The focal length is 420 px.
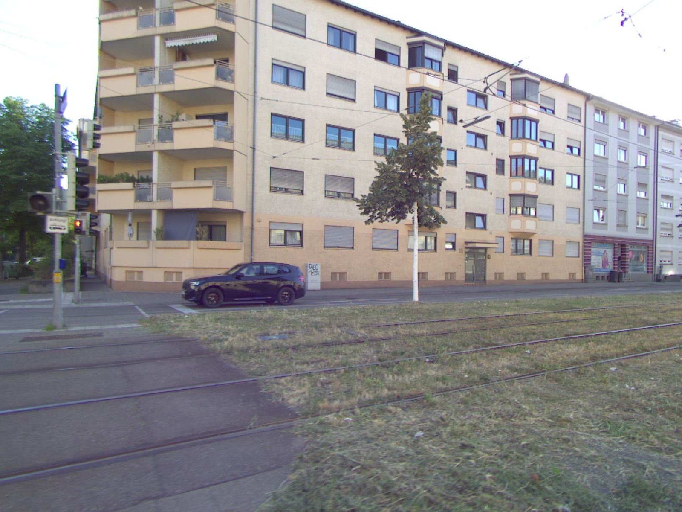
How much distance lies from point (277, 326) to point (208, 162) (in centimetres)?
1594

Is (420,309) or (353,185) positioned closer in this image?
(420,309)

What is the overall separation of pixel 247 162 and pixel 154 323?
553 inches

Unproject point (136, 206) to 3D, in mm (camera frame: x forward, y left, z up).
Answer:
(21339, 10378, 2396)

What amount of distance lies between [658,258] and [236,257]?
44.2 m

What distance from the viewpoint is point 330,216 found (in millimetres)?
24011

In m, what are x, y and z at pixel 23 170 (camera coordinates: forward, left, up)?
(32.74, 24.68, 6.34)

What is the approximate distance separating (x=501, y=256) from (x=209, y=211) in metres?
21.0

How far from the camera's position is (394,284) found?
2618 centimetres

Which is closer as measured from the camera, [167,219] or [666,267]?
[167,219]

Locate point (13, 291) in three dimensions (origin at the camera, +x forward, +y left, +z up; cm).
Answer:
(1910, 1491, -156)

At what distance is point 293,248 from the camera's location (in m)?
22.8

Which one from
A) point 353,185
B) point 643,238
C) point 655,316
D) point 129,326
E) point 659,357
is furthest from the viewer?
point 643,238

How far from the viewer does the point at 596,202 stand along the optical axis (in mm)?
37585

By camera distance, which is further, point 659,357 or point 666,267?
point 666,267

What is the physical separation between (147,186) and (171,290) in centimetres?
515

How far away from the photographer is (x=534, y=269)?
33.2 metres

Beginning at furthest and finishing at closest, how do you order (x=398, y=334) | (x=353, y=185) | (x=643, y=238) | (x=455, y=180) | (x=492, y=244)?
(x=643, y=238) → (x=492, y=244) → (x=455, y=180) → (x=353, y=185) → (x=398, y=334)

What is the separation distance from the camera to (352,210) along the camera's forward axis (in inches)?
973

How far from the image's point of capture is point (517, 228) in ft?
103

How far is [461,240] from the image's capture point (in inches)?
1148

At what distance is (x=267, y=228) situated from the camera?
22.1m

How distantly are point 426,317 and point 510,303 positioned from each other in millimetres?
5292
